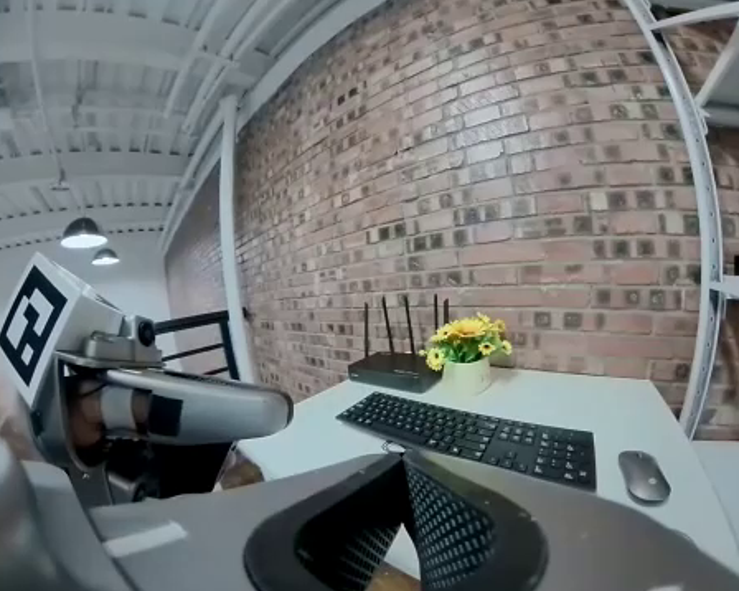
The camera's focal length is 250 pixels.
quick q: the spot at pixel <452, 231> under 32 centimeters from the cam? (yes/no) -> No.
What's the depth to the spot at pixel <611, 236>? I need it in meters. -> Close to 0.437 meters.
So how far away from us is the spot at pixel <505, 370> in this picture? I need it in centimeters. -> Close to 61.2 centimeters.
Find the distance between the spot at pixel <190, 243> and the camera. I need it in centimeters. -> Close to 295.0 centimeters.
